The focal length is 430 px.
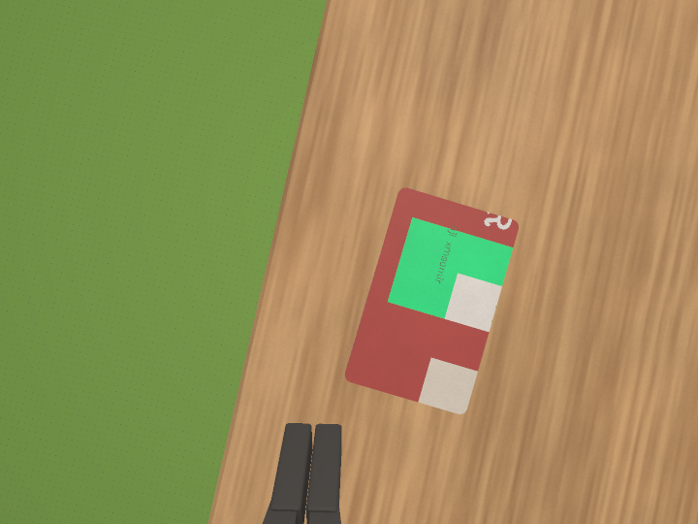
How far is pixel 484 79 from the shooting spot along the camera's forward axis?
18.7 cm

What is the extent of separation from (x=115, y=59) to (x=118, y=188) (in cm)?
29.7

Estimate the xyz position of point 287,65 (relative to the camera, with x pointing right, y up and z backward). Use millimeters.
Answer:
(-143, 455, -995)

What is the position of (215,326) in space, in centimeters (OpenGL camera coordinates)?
(-30.3, -14.6, -97.5)

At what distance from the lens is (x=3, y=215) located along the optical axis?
0.970 metres

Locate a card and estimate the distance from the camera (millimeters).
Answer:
(431, 301), 183 millimeters

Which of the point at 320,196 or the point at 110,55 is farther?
the point at 110,55

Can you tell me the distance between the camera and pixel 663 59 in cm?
18.9

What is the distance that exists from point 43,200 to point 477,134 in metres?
1.089

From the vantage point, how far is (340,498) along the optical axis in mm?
181

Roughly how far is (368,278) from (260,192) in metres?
0.846

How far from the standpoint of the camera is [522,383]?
0.184m

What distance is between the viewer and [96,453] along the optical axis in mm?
962

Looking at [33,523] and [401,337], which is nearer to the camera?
[401,337]

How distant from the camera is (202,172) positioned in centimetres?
98.4

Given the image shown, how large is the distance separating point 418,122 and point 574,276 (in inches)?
3.72

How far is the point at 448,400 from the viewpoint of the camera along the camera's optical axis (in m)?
0.182
